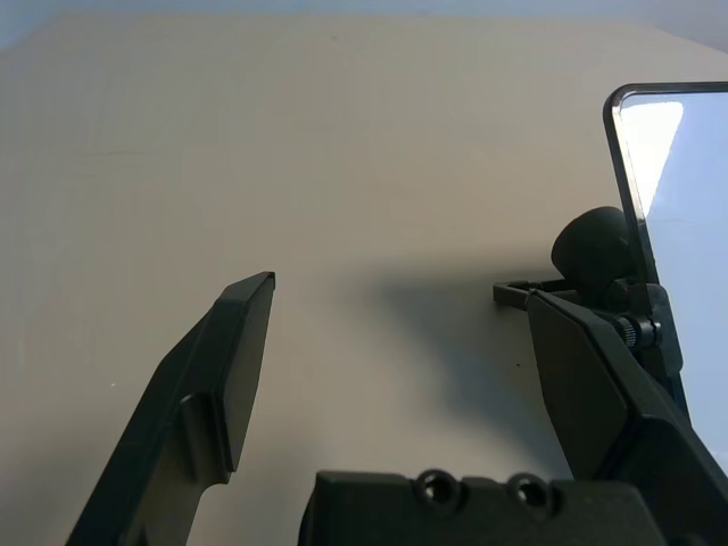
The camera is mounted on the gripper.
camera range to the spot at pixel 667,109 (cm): 20
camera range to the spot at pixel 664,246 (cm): 20
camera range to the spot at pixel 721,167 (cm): 20
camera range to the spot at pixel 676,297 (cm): 20
